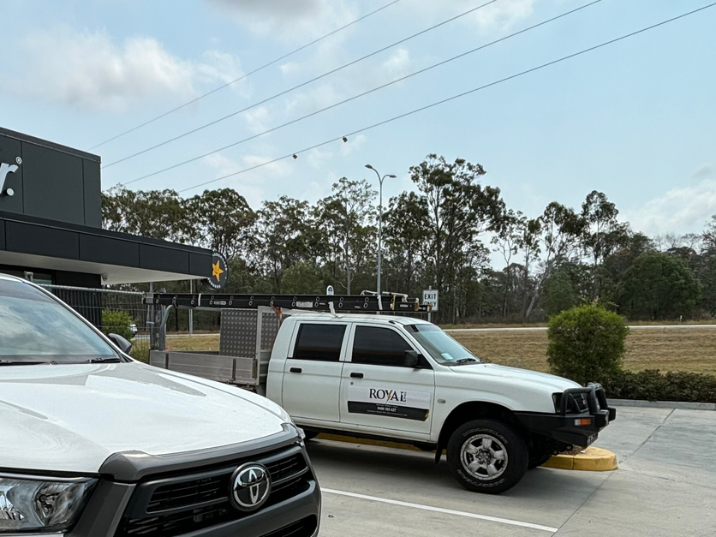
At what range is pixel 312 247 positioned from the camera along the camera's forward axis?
2839 inches

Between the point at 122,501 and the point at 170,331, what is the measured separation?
33.5 ft

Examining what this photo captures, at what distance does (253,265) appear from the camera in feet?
245

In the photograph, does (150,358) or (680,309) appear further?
(680,309)

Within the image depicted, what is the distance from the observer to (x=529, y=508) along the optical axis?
21.4 feet

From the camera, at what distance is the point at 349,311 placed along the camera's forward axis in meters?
9.88

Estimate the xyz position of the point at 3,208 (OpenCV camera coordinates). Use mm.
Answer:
(-7376, -1230, 13634)

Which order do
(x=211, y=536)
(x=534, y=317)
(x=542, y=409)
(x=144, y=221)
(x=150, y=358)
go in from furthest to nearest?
(x=534, y=317) → (x=144, y=221) → (x=150, y=358) → (x=542, y=409) → (x=211, y=536)

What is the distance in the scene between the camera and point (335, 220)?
70753mm

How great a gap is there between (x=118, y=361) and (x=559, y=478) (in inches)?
240

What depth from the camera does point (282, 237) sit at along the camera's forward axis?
7396 cm

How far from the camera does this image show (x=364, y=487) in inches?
276

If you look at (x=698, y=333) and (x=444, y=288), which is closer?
(x=698, y=333)

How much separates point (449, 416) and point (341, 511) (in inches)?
71.8

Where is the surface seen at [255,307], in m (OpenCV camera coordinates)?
(-1.51, 0.60, 9.70)

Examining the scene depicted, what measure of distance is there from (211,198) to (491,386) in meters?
66.8

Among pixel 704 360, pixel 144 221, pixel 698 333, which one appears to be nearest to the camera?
pixel 704 360

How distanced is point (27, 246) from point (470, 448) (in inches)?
315

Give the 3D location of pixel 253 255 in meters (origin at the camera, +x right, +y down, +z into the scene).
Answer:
(-11.89, -1.09, 74.95)

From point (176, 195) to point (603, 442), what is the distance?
61.7 m

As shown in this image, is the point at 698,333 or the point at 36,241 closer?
the point at 36,241

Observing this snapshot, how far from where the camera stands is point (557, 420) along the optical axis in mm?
6835

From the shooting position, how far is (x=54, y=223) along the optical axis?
39.8ft
